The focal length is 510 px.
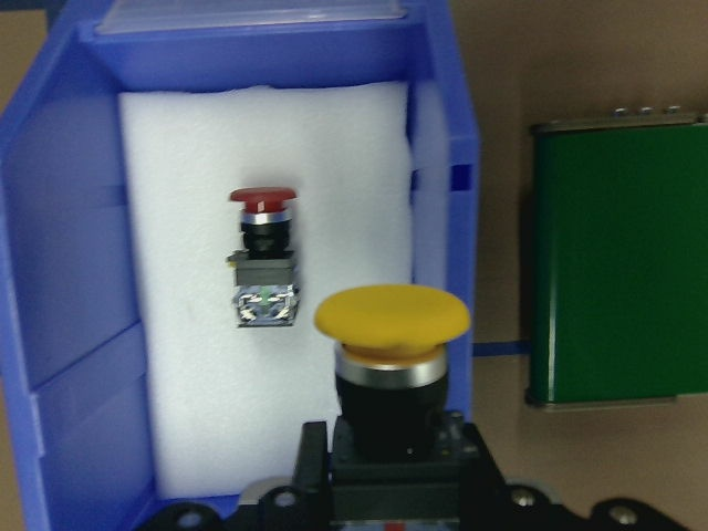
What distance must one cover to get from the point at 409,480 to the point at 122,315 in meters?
0.230

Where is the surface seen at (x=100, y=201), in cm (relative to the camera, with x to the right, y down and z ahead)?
(-13.9, -3.6, 27.8)

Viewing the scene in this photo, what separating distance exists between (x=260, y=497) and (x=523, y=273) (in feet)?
0.871

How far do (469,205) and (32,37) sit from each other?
297 millimetres

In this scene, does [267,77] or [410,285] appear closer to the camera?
[410,285]

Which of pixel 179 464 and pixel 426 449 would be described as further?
pixel 179 464

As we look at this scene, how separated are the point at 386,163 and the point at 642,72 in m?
0.180

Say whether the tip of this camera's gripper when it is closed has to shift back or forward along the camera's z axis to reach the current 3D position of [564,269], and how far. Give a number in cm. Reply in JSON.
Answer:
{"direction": "forward", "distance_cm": 12.2}

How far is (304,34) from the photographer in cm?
25.6

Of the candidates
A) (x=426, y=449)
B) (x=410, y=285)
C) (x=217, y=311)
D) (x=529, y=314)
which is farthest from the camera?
(x=529, y=314)

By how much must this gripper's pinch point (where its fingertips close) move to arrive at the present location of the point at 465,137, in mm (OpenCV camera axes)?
(31, -109, 44)

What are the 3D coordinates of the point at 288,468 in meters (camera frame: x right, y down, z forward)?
(-0.045, 0.131, 0.335)

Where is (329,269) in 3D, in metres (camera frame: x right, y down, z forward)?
(-0.017, 0.001, 0.314)

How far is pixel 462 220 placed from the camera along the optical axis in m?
0.212

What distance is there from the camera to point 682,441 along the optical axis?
374mm

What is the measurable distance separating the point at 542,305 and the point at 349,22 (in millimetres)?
181

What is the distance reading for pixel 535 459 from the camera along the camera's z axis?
1.231ft

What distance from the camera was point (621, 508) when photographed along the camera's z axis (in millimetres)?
104

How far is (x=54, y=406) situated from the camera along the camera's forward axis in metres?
0.239

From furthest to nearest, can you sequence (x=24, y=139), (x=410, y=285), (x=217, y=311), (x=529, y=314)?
(x=529, y=314) > (x=217, y=311) > (x=24, y=139) > (x=410, y=285)

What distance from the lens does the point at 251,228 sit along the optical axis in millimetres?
296

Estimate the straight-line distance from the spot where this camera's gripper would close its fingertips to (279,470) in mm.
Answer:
201

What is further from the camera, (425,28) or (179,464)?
(179,464)

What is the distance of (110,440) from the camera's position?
0.285 m

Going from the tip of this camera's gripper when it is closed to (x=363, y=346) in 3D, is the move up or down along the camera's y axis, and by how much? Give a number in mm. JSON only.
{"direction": "up", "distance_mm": 37}

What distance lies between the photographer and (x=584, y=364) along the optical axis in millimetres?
290

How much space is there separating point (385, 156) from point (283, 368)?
0.146 m
